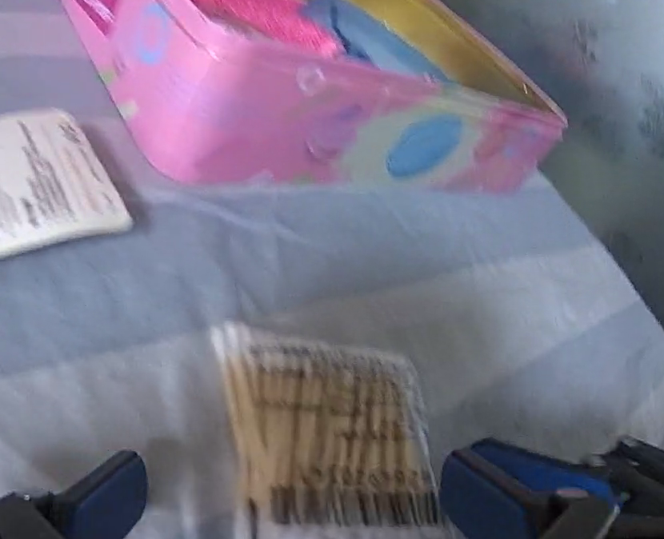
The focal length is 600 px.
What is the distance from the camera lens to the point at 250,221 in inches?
9.69

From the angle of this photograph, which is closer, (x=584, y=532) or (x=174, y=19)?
(x=584, y=532)

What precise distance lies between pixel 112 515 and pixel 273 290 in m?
0.12

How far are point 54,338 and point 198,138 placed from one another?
103 millimetres

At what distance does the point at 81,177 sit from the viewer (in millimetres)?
213

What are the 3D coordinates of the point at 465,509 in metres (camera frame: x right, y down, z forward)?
(0.030, 0.053, 0.124)

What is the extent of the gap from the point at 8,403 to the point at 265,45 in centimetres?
15.1

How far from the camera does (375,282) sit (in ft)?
0.86

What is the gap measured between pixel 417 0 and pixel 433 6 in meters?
0.02

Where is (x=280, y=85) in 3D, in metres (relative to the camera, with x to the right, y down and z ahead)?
(-0.020, -0.072, 0.227)

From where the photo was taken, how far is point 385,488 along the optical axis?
18.7 cm

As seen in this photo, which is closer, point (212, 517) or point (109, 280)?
point (212, 517)

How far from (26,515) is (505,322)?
25.6cm

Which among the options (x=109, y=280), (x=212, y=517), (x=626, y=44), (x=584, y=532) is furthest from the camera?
(x=626, y=44)

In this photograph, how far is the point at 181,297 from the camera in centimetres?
19.8

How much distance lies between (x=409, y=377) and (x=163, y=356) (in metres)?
0.10

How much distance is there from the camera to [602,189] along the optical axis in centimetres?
54.9

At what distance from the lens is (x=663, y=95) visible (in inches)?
19.13

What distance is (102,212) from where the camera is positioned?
0.671ft

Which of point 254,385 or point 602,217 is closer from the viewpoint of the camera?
point 254,385

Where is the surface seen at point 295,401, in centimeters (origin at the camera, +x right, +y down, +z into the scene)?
(-1.2, 4.3, 19.4)

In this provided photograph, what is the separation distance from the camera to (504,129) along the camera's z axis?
341mm

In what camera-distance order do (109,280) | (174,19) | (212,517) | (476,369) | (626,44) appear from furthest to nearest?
(626,44)
(476,369)
(174,19)
(109,280)
(212,517)
